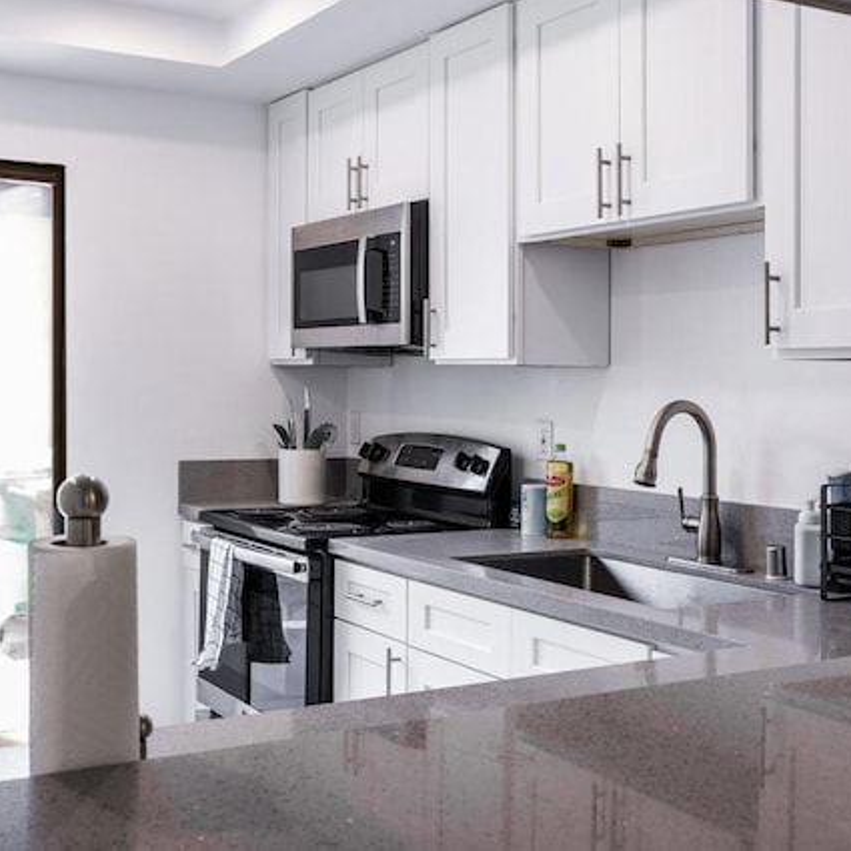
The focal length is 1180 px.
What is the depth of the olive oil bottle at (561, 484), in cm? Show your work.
Edge pixels: (560, 443), (560, 537)
True span ≈ 25.6 cm
Span in pixels = 537 − 443 = 94 px
Distance = focal length × true span ÷ span in pixels = 1180 × 25.6 ÷ 94 = 321.4 cm
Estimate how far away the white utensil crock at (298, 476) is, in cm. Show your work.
Edge pixels: (301, 448), (301, 505)
True span ≈ 19.9 cm
Span in pixels = 505 − 448 = 57 px
Distance = focal length × true span ÷ span in pixels = 1180 × 19.9 ÷ 57 = 412.0 cm
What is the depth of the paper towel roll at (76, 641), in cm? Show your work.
Edge pixels: (84, 546), (84, 768)
True span ≈ 14.0 cm
Span in pixels = 768 − 546 = 222 px
Distance = focal length × true span ÷ span in pixels = 1180 × 14.0 ÷ 222 = 74.4 cm
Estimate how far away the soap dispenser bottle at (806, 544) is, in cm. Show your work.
Edge pixels: (807, 500), (806, 587)
True span ≈ 17.4 cm
Span in pixels = √((807 − 806)² + (587 − 500)²) = 87 px
Distance = focal length × true span ÷ span in pixels = 1180 × 17.4 ÷ 87 = 236.0 cm
